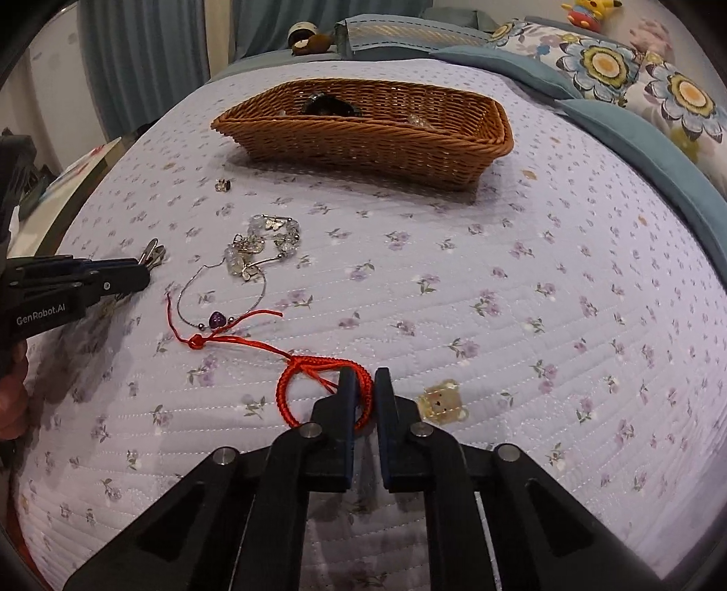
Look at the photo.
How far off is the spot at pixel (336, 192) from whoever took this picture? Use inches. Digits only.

8.9

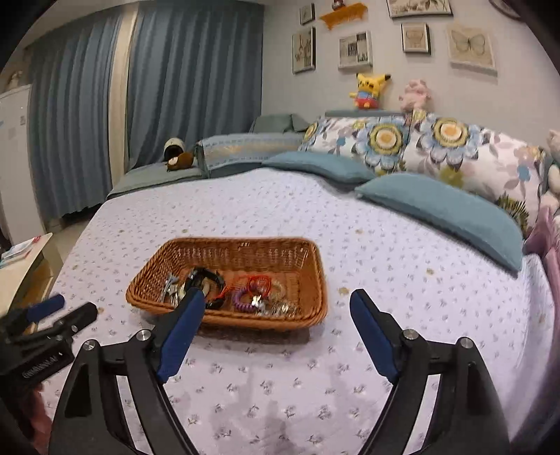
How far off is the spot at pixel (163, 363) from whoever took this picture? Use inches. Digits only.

2.4

